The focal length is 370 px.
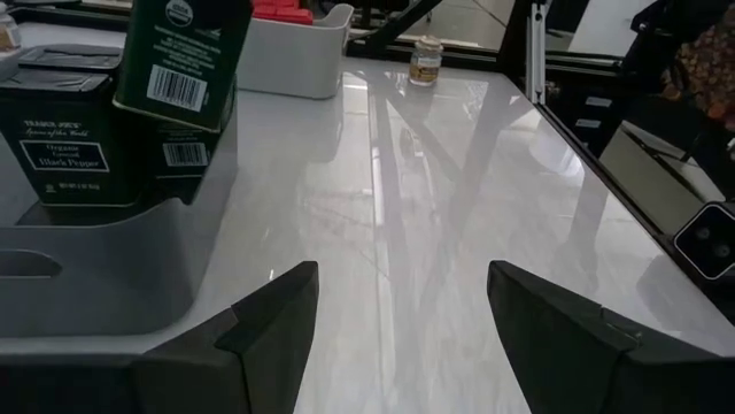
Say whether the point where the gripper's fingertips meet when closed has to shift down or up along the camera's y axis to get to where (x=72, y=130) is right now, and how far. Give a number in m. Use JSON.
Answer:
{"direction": "up", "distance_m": 0.066}

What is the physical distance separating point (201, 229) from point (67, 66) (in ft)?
0.445

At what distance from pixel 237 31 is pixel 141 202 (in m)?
0.138

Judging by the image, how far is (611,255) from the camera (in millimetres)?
292

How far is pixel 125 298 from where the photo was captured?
173 millimetres

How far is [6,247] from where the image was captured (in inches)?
5.62

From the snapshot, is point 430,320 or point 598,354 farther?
point 430,320

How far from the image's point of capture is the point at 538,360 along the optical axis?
80mm

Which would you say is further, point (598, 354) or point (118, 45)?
point (118, 45)

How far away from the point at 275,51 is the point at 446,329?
0.337 metres

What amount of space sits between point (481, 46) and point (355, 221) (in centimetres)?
49.8

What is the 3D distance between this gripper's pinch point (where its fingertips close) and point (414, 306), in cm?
12.8

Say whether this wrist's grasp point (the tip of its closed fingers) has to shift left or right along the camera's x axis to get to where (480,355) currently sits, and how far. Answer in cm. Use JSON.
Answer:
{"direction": "right", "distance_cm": 5.2}

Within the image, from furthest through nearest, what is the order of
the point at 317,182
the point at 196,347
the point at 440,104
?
1. the point at 440,104
2. the point at 317,182
3. the point at 196,347

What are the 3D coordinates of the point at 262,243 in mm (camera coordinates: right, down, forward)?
(-74, 22, 255)

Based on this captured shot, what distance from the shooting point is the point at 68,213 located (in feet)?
0.789

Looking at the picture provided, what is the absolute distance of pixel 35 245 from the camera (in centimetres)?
14.3

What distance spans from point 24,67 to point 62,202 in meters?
0.084

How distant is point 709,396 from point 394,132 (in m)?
0.374

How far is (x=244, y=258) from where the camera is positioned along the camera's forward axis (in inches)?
9.53

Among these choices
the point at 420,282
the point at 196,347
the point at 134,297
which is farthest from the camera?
the point at 420,282

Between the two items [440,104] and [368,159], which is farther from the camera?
[440,104]

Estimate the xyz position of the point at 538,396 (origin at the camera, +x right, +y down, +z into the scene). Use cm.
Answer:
(3.7, 4.0, 8.1)

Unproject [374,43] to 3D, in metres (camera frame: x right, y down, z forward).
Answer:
(0.006, -0.258, 0.569)

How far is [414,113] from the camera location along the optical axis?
449mm

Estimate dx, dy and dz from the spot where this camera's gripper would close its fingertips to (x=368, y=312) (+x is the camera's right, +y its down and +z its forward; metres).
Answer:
(-0.012, 0.041, 0.113)

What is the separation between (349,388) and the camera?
0.186 meters
